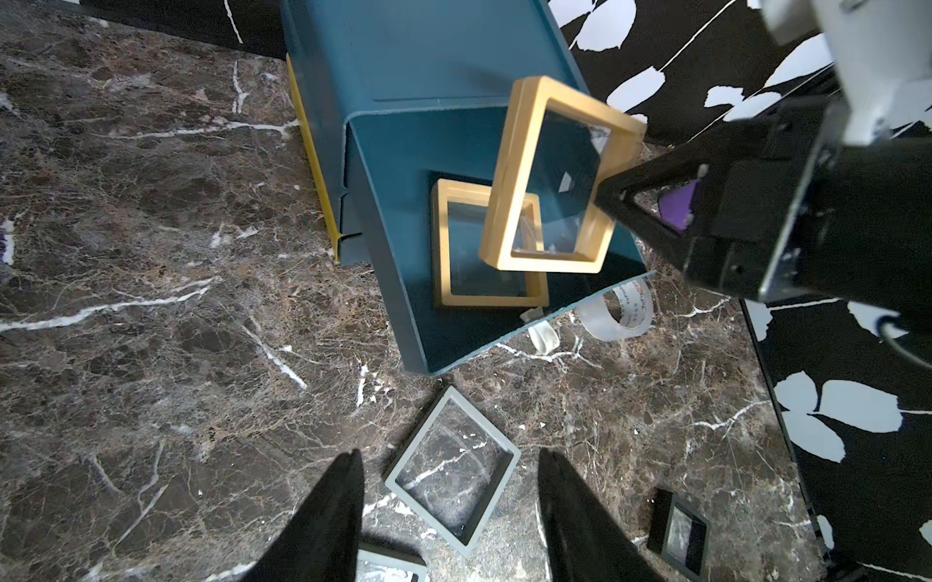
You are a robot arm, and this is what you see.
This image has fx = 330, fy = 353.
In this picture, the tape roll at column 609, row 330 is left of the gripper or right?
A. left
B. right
B.
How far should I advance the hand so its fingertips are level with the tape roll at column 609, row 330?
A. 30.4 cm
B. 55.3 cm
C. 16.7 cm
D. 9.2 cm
A.
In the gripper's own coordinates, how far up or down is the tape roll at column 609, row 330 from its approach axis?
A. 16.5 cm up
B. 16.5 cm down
B.
